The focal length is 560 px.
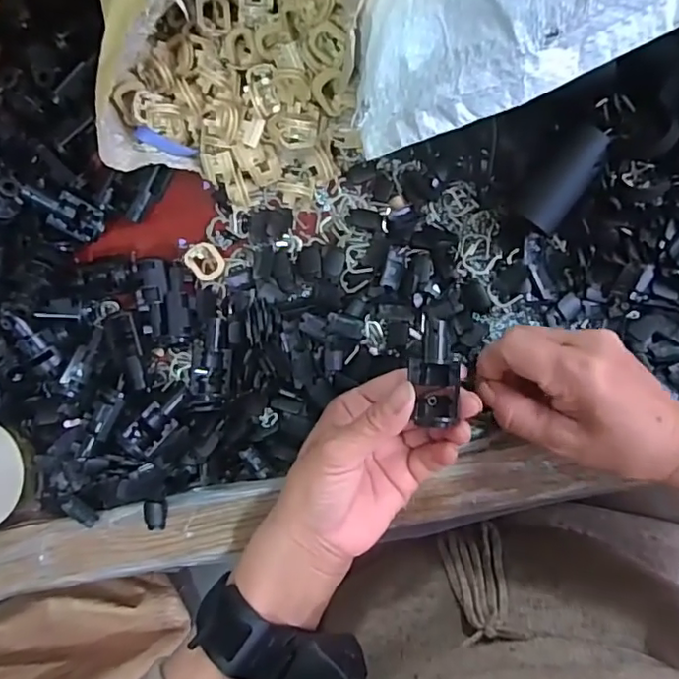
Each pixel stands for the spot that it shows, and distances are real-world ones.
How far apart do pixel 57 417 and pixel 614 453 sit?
34.4cm

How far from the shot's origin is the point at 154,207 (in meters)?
0.401

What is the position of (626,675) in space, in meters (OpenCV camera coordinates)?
(0.118, 0.138, 0.232)

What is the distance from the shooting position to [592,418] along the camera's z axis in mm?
269

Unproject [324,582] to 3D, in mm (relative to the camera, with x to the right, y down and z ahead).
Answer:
(-8, 131, 304)

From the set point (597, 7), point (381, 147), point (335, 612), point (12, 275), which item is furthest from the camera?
point (335, 612)

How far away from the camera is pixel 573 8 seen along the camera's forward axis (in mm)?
256

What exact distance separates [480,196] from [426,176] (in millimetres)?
37

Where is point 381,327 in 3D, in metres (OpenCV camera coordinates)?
(0.028, -0.008, 0.373)

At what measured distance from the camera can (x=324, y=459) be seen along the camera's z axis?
284mm

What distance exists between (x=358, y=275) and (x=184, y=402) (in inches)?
5.68

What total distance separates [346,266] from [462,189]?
0.091 m

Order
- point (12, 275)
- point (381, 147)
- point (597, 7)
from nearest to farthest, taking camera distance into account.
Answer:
point (597, 7)
point (381, 147)
point (12, 275)

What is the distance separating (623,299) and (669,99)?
114 millimetres

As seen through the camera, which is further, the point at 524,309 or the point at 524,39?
the point at 524,309

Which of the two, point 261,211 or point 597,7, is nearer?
point 597,7

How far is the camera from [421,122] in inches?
12.01

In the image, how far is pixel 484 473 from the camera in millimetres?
354

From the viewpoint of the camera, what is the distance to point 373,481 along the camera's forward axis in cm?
31.3

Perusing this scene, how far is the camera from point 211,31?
35.7 cm

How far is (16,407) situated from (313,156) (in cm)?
26.8

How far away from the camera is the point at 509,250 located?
36.0 cm

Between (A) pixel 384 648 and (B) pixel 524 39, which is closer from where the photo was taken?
(B) pixel 524 39
